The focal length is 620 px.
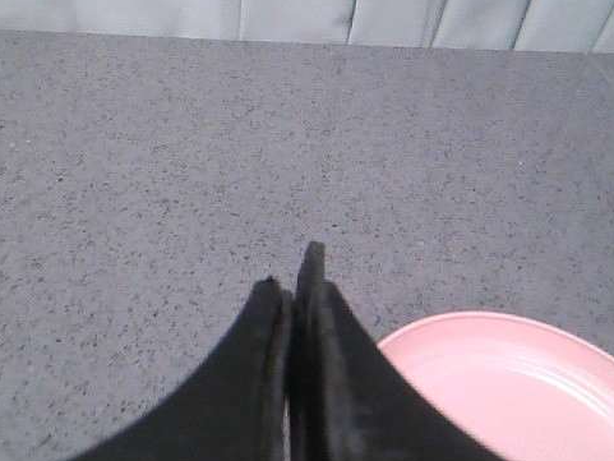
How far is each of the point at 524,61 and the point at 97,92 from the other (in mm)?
444

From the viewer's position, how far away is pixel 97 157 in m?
0.482

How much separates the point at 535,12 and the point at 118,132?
0.457 m

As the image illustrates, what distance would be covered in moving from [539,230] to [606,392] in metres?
0.148

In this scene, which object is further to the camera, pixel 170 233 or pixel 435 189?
pixel 435 189

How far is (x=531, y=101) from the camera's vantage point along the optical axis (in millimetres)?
616

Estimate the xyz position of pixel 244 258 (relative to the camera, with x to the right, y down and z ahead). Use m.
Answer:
(-0.042, 0.019, 0.426)

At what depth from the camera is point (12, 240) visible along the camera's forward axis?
0.414 metres

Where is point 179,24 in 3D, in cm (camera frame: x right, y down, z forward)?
(-12.9, -20.8, 62.2)

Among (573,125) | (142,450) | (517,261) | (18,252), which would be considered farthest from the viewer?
(573,125)

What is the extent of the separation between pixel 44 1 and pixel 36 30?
0.032 metres

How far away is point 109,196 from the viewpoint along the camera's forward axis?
45.4cm

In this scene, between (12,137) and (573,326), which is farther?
(12,137)

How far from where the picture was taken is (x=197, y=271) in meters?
0.413

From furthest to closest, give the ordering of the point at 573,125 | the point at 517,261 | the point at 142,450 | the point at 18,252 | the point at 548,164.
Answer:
the point at 573,125, the point at 548,164, the point at 517,261, the point at 18,252, the point at 142,450

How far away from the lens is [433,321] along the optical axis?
36.9 centimetres

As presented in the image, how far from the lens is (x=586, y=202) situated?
51.2 cm

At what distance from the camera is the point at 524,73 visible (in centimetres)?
65.5

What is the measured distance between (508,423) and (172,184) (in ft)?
0.914

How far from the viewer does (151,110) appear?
1.753 feet

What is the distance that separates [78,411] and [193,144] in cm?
23.8

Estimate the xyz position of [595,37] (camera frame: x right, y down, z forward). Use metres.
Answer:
(0.323, -0.216, 0.695)

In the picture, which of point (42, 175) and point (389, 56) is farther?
point (389, 56)
